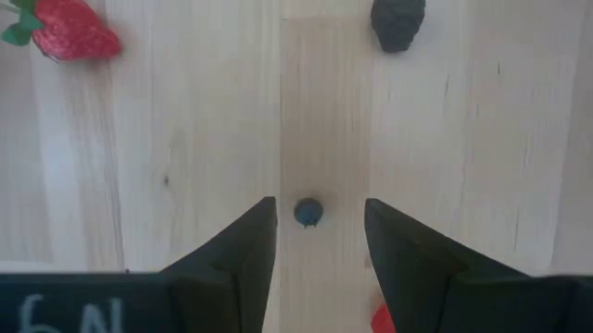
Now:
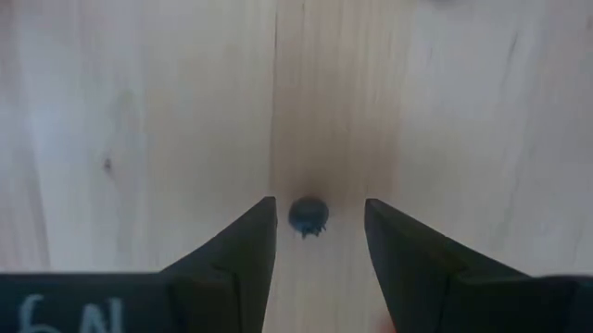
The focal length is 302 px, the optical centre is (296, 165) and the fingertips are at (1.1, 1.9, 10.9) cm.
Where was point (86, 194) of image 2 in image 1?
[150, 203]
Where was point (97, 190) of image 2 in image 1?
[158, 200]
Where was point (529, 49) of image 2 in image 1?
[459, 86]
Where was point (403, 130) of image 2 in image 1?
[375, 148]
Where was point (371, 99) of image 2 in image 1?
[349, 128]
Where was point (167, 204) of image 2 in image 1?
[207, 209]
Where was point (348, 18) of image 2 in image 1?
[330, 72]
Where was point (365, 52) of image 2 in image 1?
[343, 95]
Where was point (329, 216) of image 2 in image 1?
[324, 211]
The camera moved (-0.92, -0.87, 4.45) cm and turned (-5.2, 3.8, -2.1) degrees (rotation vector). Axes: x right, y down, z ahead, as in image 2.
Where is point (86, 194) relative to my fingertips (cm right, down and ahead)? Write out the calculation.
Same point in image 1: (150, 203)
Lens distortion: small
Without the rotation = (150, 203) rotated by (5.2, -3.8, 2.1) degrees = (125, 170)
Parallax in x = 125 - 86 = 39 px
Pixels from centre = 125 - 296 = -171 px
Depth = (focal length × move right - pixels from centre × move ahead) / parallax = (302 × (-0.92) - (-171) × 4.45) / 39 = (-277.84 - (-760.95)) / 39 = 483.11 / 39 = 12.4 cm
Right of the camera = (x - centre x) × depth / focal length = (86 - 296) × 12.4 / 302 = -8.6 cm
Down from the camera = (y - centre y) × depth / focal length = (194 - 165) × 12.4 / 302 = 1.2 cm
From the fingertips = (right, down, depth) - fingertips = (-8.6, 1.2, 12.4) - (1.1, 1.9, 10.9) = (-9.7, -0.7, 1.5) cm
If I closed now, would that point be between the fingertips? no
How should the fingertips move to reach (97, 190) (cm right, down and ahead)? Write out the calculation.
Same point in image 1: (158, 200)
Lens distortion: small
Without the rotation = (158, 200) rotated by (5.2, -3.8, 2.1) degrees = (133, 168)
Parallax in x = 133 - 97 = 36 px
Pixels from centre = 133 - 296 = -163 px
Depth = (focal length × move right - pixels from centre × move ahead) / parallax = (302 × (-0.92) - (-163) × 4.45) / 36 = (-277.84 - (-725.35)) / 36 = 447.51 / 36 = 12.4 cm
Right of the camera = (x - centre x) × depth / focal length = (97 - 296) × 12.4 / 302 = -8.2 cm
Down from the camera = (y - centre y) × depth / focal length = (190 - 165) × 12.4 / 302 = 1.0 cm
From the fingertips = (right, down, depth) - fingertips = (-8.2, 1.0, 12.4) - (1.1, 1.9, 10.9) = (-9.3, -0.9, 1.5) cm
If I closed now, would that point be between the fingertips? no
